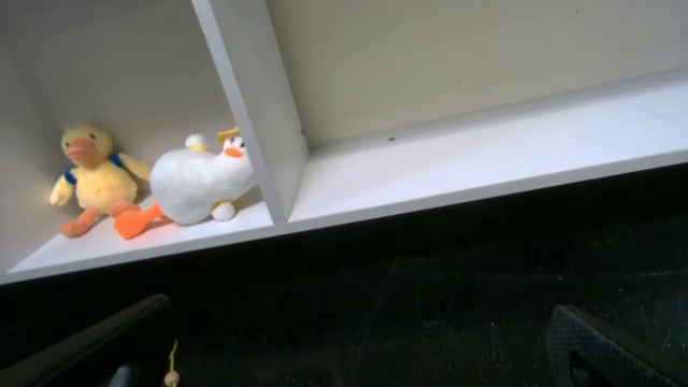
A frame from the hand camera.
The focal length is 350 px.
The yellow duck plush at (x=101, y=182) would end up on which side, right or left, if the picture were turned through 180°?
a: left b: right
b
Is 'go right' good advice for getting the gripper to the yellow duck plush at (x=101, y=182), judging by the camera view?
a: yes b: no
b
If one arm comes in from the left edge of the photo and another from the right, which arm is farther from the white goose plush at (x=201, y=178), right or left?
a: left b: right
b
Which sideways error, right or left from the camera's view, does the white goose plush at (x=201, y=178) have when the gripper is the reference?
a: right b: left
b
